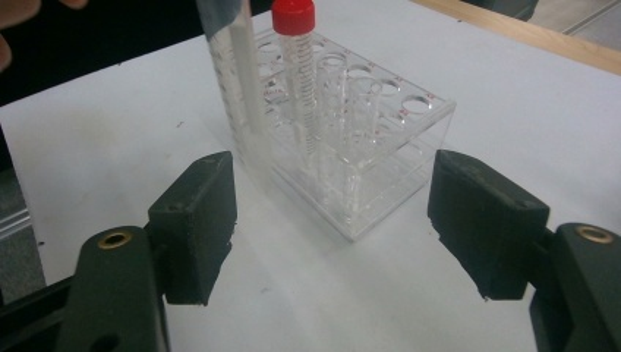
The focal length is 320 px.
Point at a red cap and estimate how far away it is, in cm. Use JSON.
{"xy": [300, 16], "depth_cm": 14.6}
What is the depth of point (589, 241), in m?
0.063
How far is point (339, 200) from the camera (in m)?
0.204
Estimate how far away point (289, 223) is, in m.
0.221
